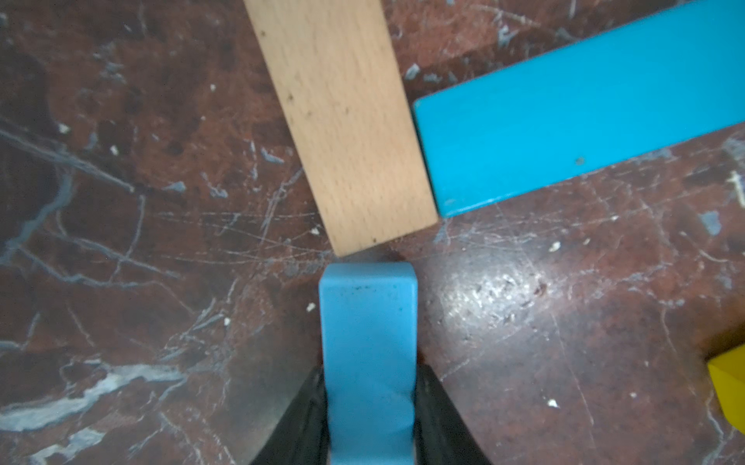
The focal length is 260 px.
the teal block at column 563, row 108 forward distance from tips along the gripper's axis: 0.8 cm
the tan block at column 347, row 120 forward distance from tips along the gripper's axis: 0.8 cm
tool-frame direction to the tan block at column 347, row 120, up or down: Up
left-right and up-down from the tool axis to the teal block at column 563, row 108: Right by 4.8 cm, up by 8.4 cm
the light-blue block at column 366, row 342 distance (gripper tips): 2.5 cm
